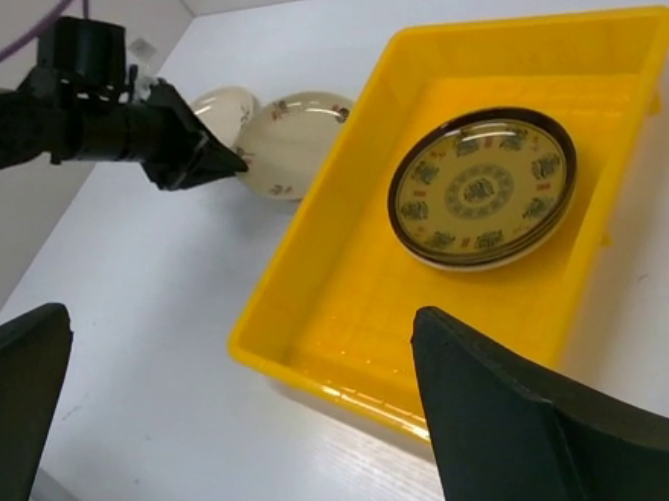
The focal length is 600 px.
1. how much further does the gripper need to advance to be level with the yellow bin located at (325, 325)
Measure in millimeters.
approximately 206 mm
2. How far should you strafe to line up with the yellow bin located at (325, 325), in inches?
2.4 in right
